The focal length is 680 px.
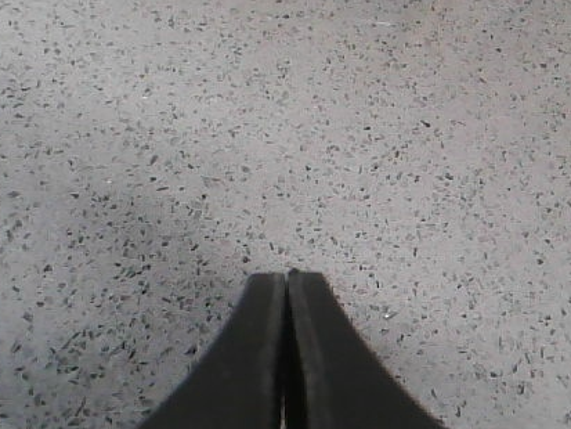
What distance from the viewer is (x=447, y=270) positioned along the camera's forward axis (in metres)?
0.249

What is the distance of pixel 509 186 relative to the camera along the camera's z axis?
0.892 ft

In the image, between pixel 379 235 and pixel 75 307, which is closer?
pixel 75 307

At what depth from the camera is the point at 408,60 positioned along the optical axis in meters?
0.286

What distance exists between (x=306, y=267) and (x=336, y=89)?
78 mm

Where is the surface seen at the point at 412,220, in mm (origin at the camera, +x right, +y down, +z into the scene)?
(47, 2, 254)

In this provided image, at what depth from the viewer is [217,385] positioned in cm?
8.1

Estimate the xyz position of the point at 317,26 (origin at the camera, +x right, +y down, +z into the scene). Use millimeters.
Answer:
(13, -79, 282)

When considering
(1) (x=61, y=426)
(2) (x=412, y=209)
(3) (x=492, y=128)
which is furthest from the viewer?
(3) (x=492, y=128)

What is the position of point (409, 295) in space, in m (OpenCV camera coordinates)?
(0.043, 0.028, 0.241)

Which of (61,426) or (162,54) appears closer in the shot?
(61,426)

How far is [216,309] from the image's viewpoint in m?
0.222

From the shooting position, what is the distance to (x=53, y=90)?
239mm

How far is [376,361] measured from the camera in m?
0.085

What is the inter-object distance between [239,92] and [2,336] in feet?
0.388

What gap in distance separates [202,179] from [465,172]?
10.5 centimetres

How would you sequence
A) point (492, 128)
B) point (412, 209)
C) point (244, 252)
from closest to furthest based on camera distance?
1. point (244, 252)
2. point (412, 209)
3. point (492, 128)

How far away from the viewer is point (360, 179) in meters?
0.255

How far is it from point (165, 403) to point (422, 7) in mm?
262

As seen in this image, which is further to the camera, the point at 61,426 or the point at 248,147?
the point at 248,147

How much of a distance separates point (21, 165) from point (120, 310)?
0.059 meters

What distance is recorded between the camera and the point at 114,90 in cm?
24.5

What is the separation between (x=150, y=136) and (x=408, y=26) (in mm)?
128
